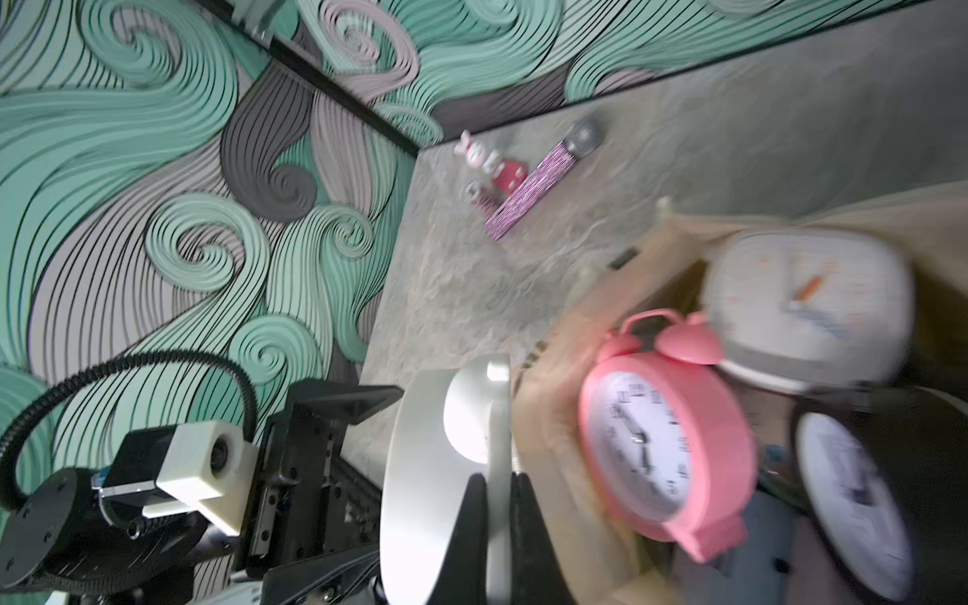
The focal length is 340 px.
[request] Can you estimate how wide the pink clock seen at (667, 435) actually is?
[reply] 106 millimeters.
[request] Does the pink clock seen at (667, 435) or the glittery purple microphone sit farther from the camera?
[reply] The glittery purple microphone.
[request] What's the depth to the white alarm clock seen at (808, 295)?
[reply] 194 millimeters.
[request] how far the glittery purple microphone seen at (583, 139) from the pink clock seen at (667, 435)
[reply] 435 millimeters.
